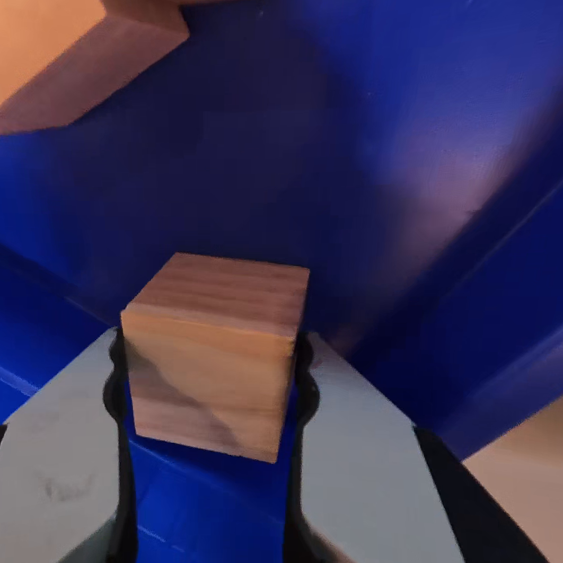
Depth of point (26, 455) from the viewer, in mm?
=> approximately 71 mm
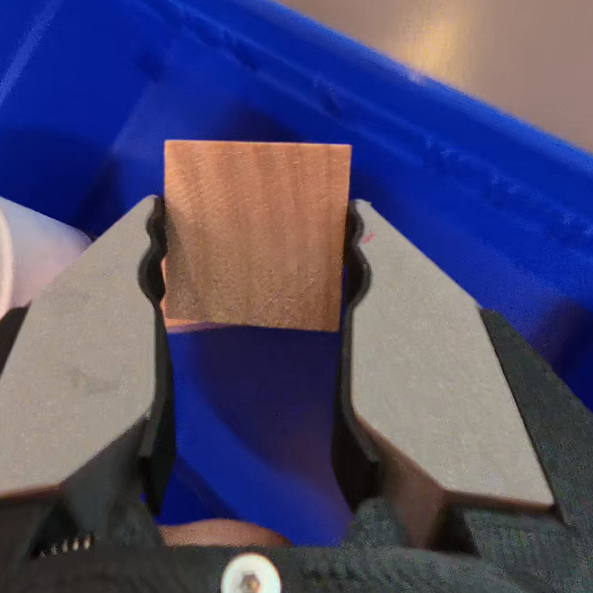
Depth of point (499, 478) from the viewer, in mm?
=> approximately 70 mm
